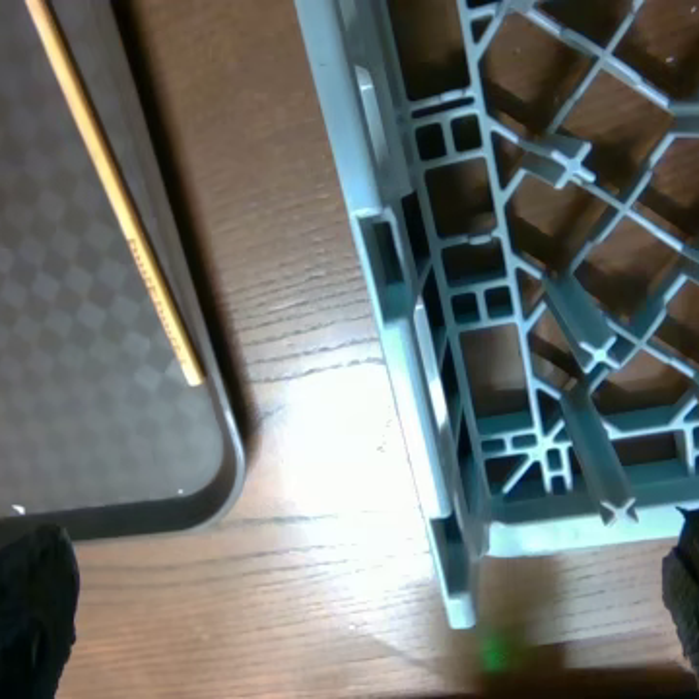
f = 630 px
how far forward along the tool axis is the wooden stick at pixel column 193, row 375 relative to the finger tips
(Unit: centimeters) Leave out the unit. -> 19.2
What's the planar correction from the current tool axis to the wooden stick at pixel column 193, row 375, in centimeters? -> 8.0 to the left; 6.4 down
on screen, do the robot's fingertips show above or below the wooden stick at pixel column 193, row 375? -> below
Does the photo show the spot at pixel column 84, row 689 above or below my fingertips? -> below
